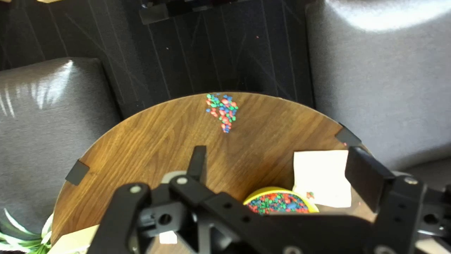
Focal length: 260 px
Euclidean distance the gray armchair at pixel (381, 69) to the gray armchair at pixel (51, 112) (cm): 135.5
